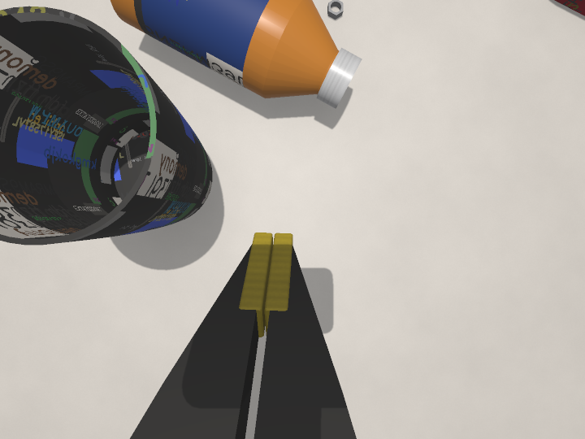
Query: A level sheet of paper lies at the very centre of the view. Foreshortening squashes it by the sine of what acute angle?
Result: 87 degrees
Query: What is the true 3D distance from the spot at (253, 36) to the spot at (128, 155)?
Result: 4 in
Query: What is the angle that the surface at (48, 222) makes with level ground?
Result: 89 degrees
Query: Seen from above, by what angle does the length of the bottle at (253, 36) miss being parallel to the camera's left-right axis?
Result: 28 degrees
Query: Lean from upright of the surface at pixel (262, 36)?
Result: 66 degrees
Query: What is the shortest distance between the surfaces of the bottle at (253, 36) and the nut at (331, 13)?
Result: 1 in
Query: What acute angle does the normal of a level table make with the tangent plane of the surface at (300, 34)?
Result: 58 degrees
